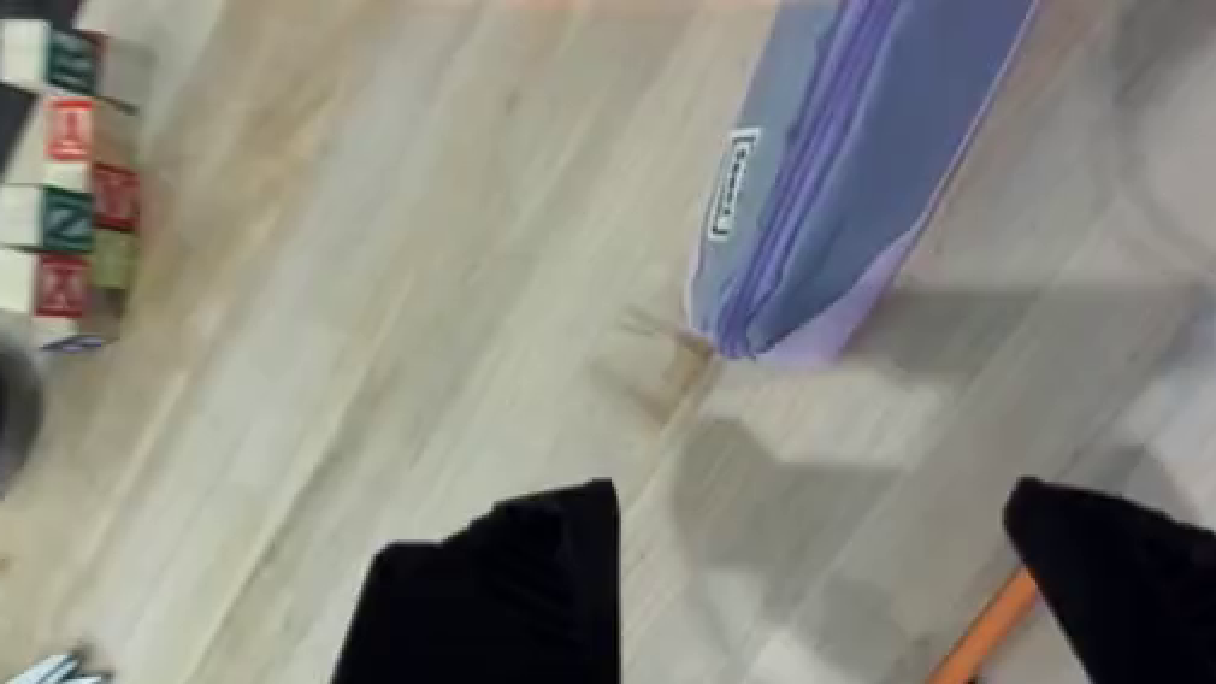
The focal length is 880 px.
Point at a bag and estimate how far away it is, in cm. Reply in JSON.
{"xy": [851, 169], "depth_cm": 26.8}
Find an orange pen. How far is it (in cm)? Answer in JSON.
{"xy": [964, 661], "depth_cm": 34.0}
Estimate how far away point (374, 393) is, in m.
0.433
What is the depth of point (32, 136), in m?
0.494
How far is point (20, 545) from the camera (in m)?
0.517
